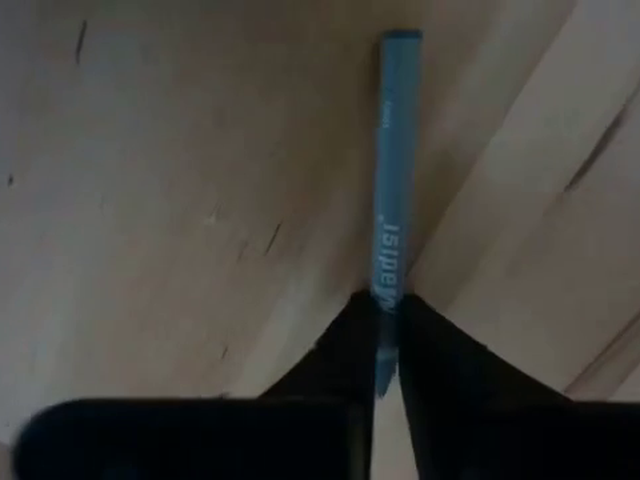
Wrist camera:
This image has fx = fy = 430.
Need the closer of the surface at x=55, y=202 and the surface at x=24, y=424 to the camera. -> surface at x=55, y=202
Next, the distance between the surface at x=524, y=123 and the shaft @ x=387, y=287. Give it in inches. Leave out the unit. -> 1.8
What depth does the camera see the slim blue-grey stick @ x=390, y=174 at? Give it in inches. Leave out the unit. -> 3.5
